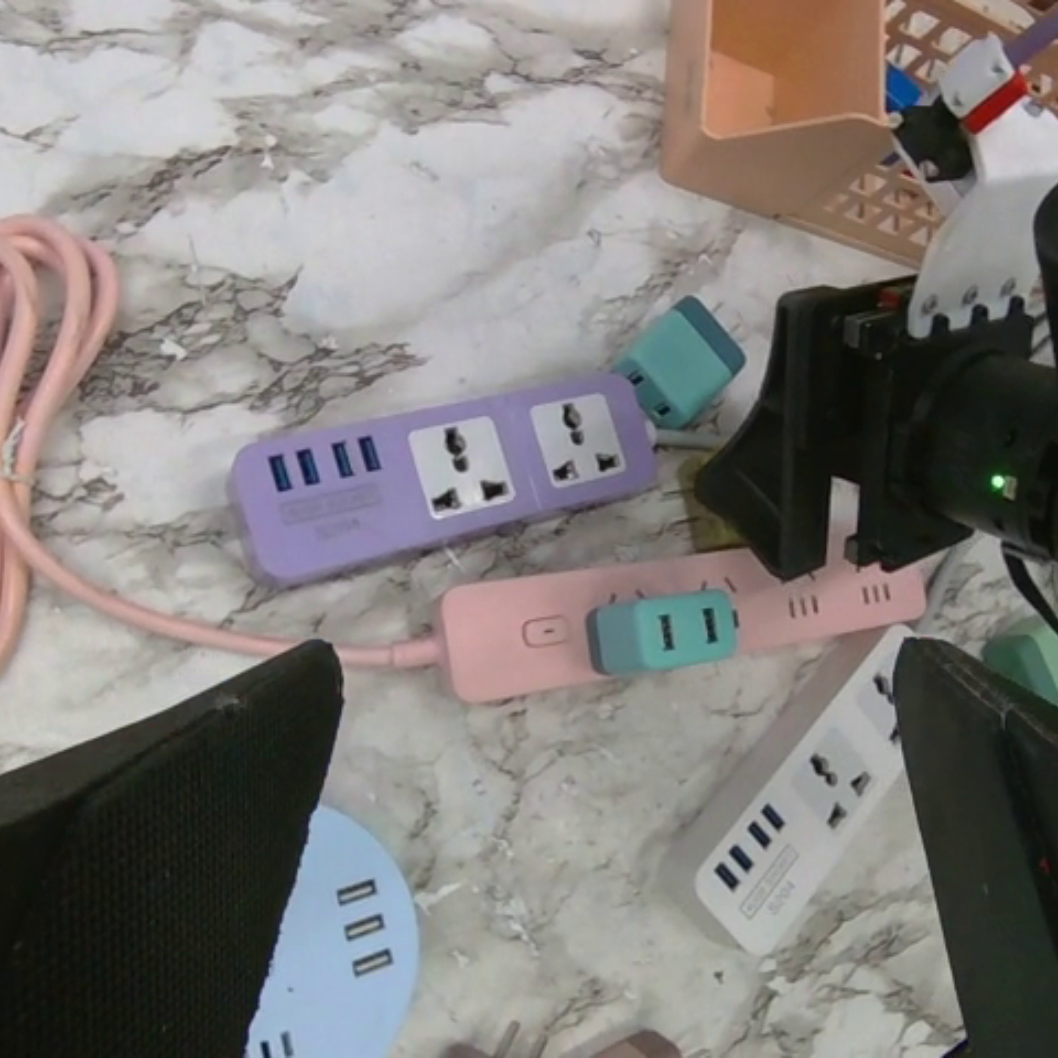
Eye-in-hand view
grip width for the small teal square plug @ (664, 633) (inches) = 1
the small teal square plug @ (664, 633) longest dimension (inches) = 2
dist the pink plug adapter @ (514, 640) to the white power strip @ (754, 854) (inches) = 5
